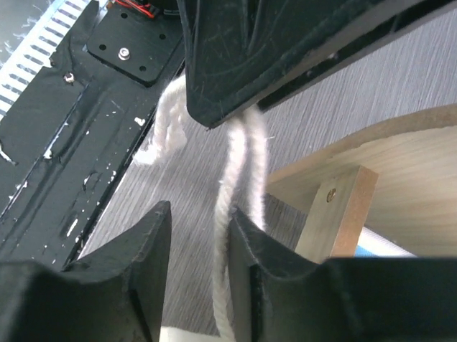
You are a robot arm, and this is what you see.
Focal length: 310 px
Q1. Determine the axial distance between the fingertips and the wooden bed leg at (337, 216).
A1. Looking down the gripper's axis, the fingertips are behind the wooden bed leg at (337, 216) by 1.2 centimetres.

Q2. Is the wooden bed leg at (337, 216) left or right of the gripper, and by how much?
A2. I need to move sideways to line up with the wooden bed leg at (337, 216), and the move is 7.9 centimetres right.

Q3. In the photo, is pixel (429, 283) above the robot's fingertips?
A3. No.

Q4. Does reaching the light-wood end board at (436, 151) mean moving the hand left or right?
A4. Measured against the claw, the light-wood end board at (436, 151) lies right.

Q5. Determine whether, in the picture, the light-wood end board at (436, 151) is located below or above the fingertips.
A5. In the picture, the light-wood end board at (436, 151) is above the fingertips.

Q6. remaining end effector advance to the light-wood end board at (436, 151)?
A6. The fingertips would draw level with the light-wood end board at (436, 151) after a forward move of 1.6 centimetres.

